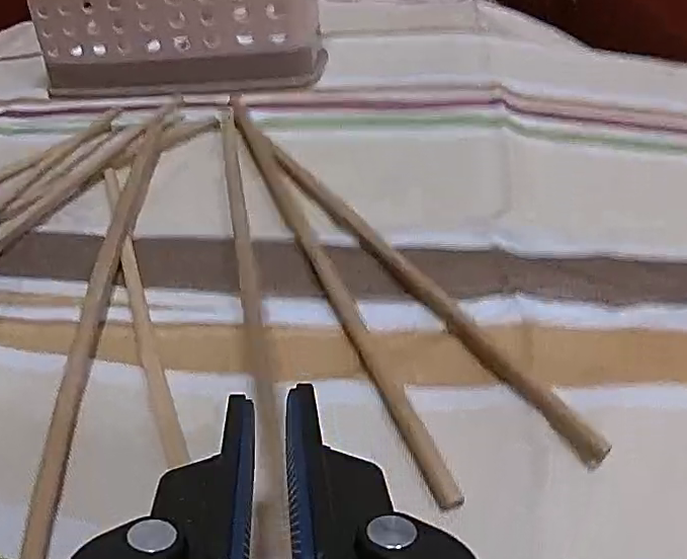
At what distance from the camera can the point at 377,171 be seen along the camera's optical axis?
26.9 cm

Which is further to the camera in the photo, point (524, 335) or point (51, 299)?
point (51, 299)

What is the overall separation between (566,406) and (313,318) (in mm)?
86

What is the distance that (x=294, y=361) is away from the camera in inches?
7.52

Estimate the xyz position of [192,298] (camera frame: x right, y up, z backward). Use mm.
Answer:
(-53, -7, -214)

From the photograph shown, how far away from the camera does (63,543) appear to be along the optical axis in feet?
0.464

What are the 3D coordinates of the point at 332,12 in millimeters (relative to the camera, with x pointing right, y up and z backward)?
(-5, 220, -482)

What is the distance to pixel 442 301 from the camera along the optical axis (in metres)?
0.201

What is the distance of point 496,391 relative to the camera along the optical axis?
177 mm

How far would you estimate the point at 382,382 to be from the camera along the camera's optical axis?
18.0cm

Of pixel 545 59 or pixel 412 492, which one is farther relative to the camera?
pixel 545 59

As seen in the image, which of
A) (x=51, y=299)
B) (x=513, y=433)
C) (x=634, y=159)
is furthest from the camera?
(x=634, y=159)

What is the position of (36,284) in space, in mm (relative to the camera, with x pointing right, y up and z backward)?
(-120, -2, -223)

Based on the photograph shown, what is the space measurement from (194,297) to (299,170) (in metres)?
0.082

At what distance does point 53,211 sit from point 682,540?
0.275 meters

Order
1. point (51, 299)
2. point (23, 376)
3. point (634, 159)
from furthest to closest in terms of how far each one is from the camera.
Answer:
point (634, 159)
point (51, 299)
point (23, 376)

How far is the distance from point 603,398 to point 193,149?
21.9 cm

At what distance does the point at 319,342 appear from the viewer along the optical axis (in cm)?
19.6

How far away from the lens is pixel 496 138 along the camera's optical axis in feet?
0.938

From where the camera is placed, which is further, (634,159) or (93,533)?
(634,159)

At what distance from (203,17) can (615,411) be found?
0.945ft

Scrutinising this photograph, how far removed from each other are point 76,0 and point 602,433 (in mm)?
350

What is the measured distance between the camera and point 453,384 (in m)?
0.181
